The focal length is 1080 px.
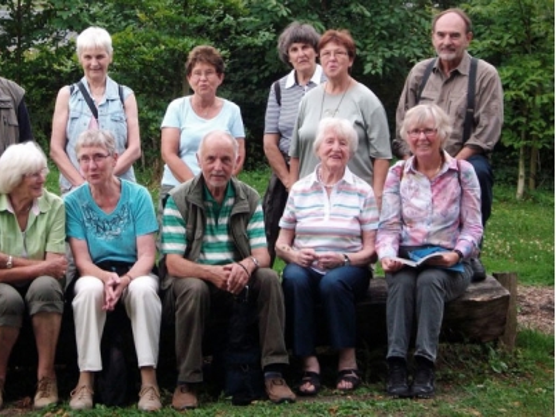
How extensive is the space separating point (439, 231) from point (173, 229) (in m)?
1.31

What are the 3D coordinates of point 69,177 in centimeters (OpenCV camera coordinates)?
(-109, -16, 562)

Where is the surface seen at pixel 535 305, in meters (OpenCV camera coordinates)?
(1.75, 0.66, 7.49)

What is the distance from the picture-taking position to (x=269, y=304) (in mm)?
5122

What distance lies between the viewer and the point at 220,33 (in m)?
15.2

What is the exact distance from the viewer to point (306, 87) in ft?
19.8

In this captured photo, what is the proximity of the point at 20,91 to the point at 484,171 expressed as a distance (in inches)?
97.2

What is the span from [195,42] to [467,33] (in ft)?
27.3

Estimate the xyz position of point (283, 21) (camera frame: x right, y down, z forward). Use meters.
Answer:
(0.08, -2.64, 15.34)

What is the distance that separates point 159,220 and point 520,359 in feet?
6.93

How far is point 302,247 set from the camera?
211 inches

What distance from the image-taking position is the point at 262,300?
513 cm

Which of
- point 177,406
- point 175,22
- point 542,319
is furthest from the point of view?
point 175,22

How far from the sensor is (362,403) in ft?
16.5

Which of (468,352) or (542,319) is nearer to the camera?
(468,352)

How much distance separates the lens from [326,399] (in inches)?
204

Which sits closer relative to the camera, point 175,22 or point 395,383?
point 395,383

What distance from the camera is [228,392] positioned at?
5103mm

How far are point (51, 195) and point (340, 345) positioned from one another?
5.16 ft

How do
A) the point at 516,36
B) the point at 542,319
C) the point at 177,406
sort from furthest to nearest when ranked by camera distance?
the point at 516,36 → the point at 542,319 → the point at 177,406

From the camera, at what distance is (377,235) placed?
17.7 ft

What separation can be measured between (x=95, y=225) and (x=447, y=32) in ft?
6.86
